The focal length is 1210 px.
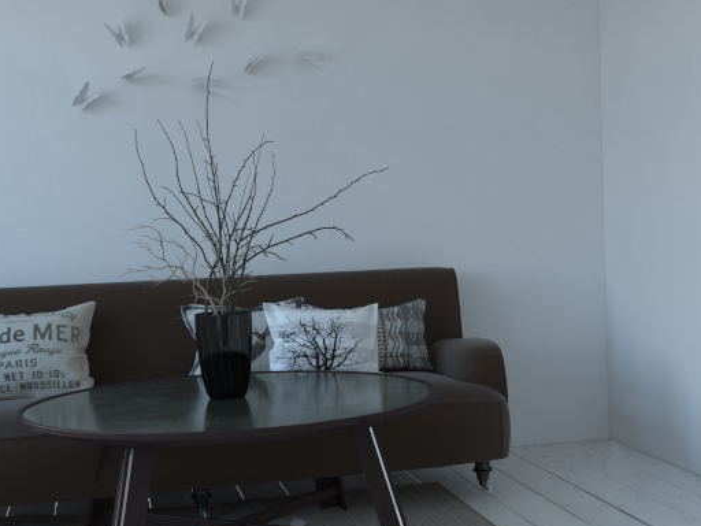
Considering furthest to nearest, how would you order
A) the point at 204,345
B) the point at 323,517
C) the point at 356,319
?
the point at 356,319
the point at 323,517
the point at 204,345

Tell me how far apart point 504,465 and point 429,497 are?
650 millimetres

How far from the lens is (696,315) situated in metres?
4.65

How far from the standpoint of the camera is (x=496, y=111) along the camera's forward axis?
5.35m

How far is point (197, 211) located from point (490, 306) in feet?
4.42

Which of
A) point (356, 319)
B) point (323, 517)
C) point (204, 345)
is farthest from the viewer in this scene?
point (356, 319)

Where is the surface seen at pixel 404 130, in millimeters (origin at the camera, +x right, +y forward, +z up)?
(236, 5273, 570)

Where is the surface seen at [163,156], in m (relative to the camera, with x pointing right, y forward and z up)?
(-0.77, 5.06, 0.43)

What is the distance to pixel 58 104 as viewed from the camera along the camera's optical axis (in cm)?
498

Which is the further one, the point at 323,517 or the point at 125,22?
the point at 125,22

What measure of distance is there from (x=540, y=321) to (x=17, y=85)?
7.97 feet

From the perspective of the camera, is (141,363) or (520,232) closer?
(141,363)

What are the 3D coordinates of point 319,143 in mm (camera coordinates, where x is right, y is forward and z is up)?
(-129, 5197, 507)

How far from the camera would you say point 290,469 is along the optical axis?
4.20m

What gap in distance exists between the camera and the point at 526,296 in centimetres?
541

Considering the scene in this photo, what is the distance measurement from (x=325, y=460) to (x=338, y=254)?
1.24 metres

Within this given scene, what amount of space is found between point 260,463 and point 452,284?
4.33 ft

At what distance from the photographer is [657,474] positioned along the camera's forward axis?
15.4 feet

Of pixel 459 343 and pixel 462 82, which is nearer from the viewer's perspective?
pixel 459 343

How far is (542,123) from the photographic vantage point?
5402mm

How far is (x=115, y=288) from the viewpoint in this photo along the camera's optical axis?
15.8ft

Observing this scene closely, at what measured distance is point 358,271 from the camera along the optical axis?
505cm

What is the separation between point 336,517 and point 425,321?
1067mm
